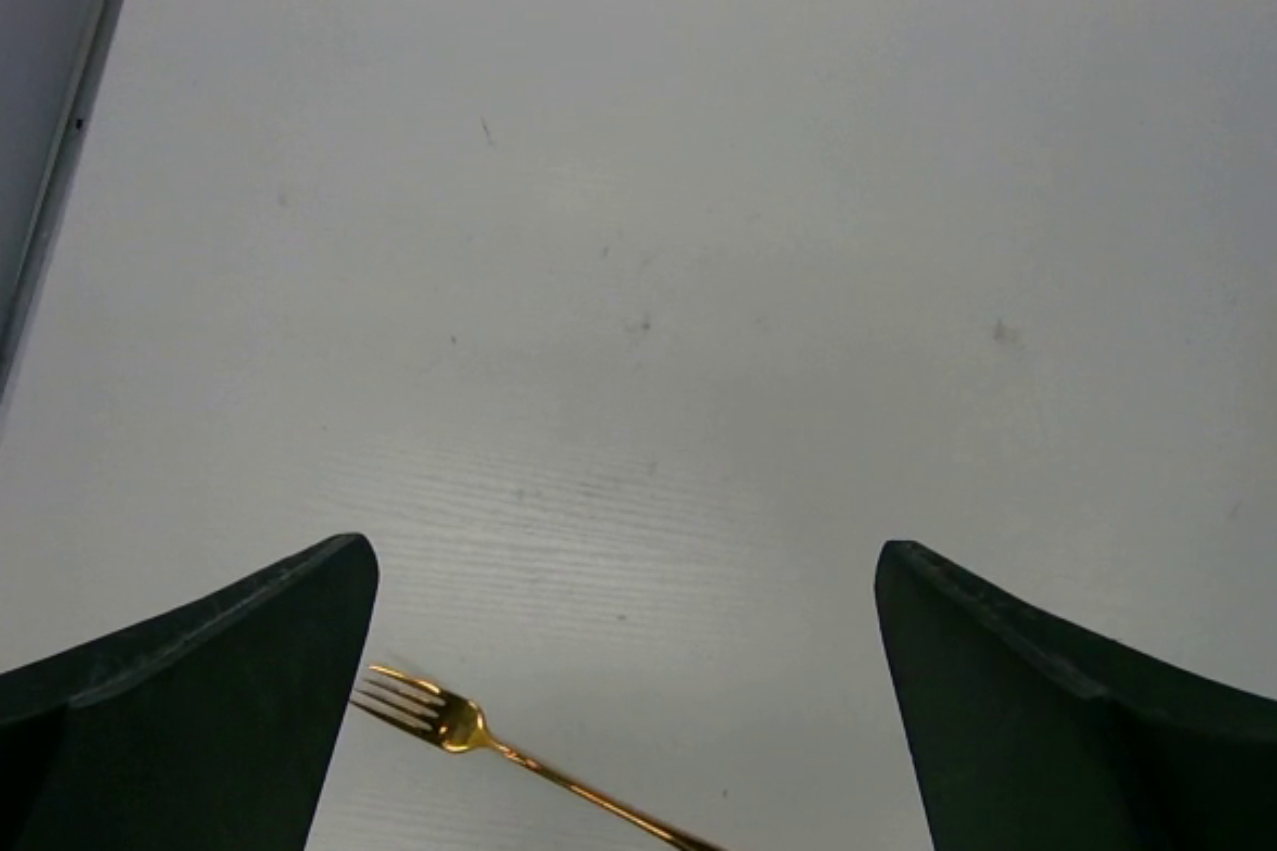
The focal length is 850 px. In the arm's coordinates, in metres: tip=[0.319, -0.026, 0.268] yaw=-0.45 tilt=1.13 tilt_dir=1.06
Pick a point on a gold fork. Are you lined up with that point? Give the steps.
Gold fork: at (450, 721)
Going straight down, the gripper lands at: (568, 624)
Error right in the image ≈ -0.052 m
Error up in the image ≈ -0.045 m
Image right, in the arm's axes = (cos(yaw), sin(yaw)) = (cos(-0.45), sin(-0.45)) = (0.900, -0.435)
Image up, in the arm's axes = (-sin(yaw), cos(yaw)) = (0.435, 0.900)
Move = error right × image right + error up × image up = -0.052 × (0.900, -0.435) + (-0.045) × (0.435, 0.900) = (-0.066, -0.018) m
Target = tip + move = (0.319, -0.026) + (-0.066, -0.018) = (0.253, -0.044) m
Distance to move = √((-0.066)² + (-0.018)²) = 0.068 m
Lined up (within 0.02 m)? 0.068 ≥ 0.02, so no
